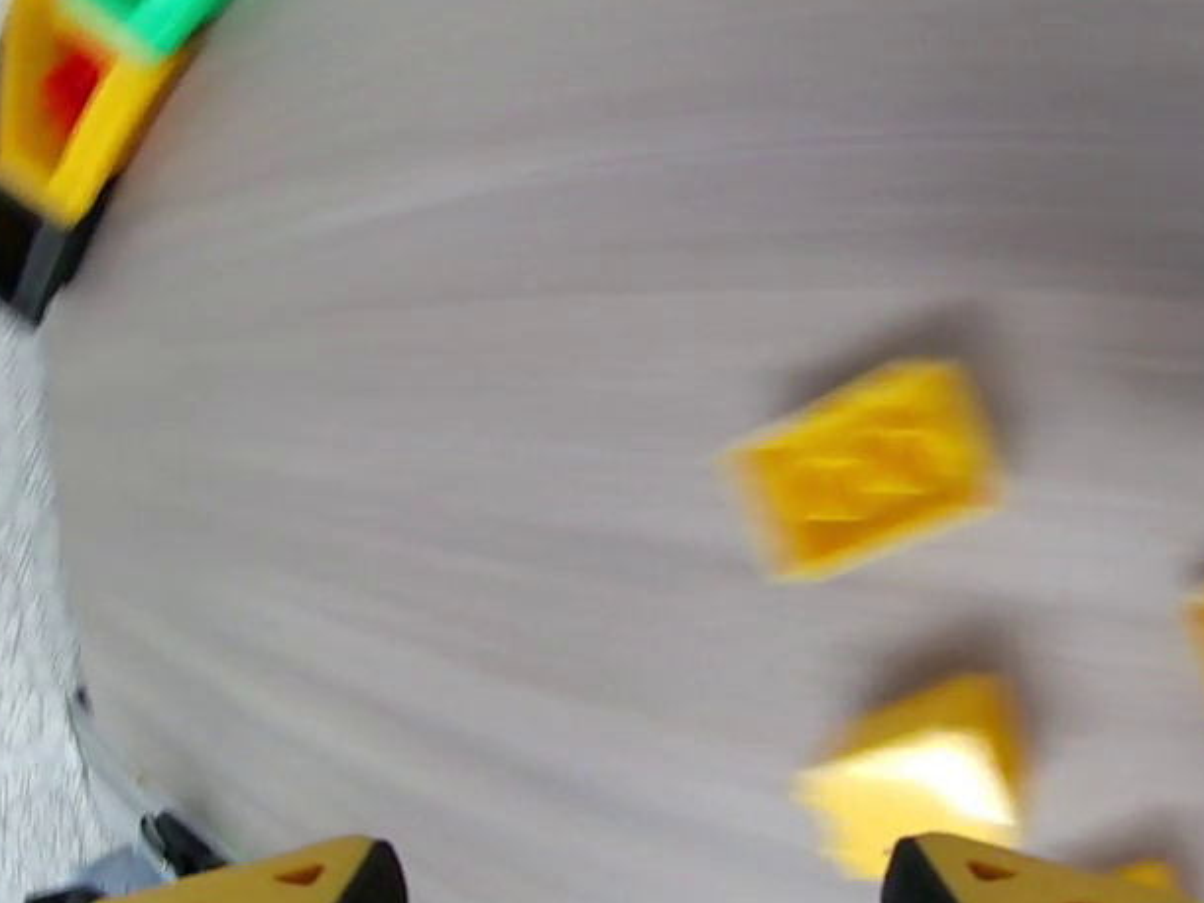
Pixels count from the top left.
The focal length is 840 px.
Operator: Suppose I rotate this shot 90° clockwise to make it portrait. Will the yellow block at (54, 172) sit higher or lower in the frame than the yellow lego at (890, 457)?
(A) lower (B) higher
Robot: B
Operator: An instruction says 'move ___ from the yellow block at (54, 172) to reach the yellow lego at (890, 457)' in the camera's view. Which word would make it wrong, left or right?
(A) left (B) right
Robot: A
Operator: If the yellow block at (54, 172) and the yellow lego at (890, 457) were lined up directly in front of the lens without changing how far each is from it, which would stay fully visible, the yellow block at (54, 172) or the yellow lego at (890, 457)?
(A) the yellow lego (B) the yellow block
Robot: A
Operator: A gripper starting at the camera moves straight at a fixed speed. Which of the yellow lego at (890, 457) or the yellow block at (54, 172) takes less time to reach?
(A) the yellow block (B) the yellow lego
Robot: B
